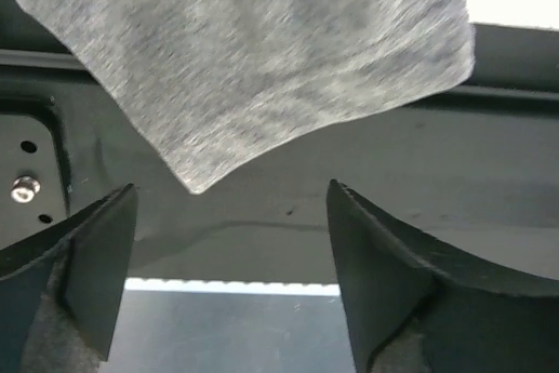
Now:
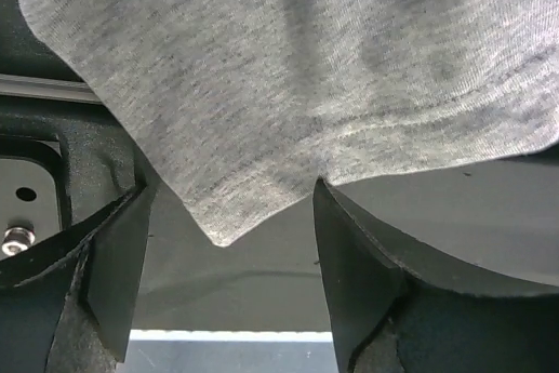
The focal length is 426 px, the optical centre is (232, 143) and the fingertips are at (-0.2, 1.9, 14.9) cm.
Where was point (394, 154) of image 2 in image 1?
[337, 102]
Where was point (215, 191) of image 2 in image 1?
[186, 141]
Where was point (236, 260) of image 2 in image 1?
[216, 209]
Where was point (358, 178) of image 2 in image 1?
[312, 129]
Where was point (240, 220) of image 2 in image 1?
[211, 168]
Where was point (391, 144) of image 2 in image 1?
[334, 93]
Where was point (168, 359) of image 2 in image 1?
[167, 309]
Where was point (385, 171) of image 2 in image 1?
[332, 119]
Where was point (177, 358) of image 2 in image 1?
[176, 308]
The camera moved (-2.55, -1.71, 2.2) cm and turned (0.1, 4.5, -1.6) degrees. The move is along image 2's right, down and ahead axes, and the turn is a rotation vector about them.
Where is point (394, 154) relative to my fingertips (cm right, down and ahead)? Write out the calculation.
Same point in image 1: (337, 102)
Lens distortion: small
Corrected for the turn = (337, 102) rotated by (-0.1, -4.5, 1.6) degrees = (303, 106)
Shift in x = 303 - 394 = -91 px
Pixels from centre = 303 - 232 = 71 px
Depth = (focal length · move right - pixels from centre · move ahead) / shift = (426 · (-2.55) - 71 · 2.2) / (-91) = (-1086.3 - 156.2) / (-91) = -1242.5 / (-91) = 13.7 cm
Right of the camera = (x - centre x) · depth / focal length = (394 - 232) · 13.7 / 426 = 5.2 cm
Down from the camera = (y - centre y) · depth / focal length = (154 - 143) · 13.7 / 426 = 0.4 cm
From the fingertips = (right, down, depth) - fingertips = (5.2, 0.4, 13.7) - (-0.2, 1.9, 14.9) = (5.4, -1.5, -1.2) cm
Between the fingers? no
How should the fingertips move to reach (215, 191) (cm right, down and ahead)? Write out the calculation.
Same point in image 1: (186, 141)
Lens distortion: small
Corrected for the turn = (186, 141) rotated by (-0.1, -4.5, 1.6) degrees = (152, 140)
Shift in x = 152 - 215 = -63 px
Pixels from centre = 152 - 232 = -80 px
Depth = (focal length · move right - pixels from centre · move ahead) / shift = (426 · (-2.55) - (-80) · 2.2) / (-63) = (-1086.3 - (-176)) / (-63) = -910.3 / (-63) = 14.4 cm
Right of the camera = (x - centre x) · depth / focal length = (215 - 232) · 14.4 / 426 = -0.6 cm
Down from the camera = (y - centre y) · depth / focal length = (191 - 143) · 14.4 / 426 = 1.6 cm
From the fingertips = (right, down, depth) - fingertips = (-0.6, 1.6, 14.4) - (-0.2, 1.9, 14.9) = (-0.4, -0.3, -0.5) cm
Between the fingers? yes
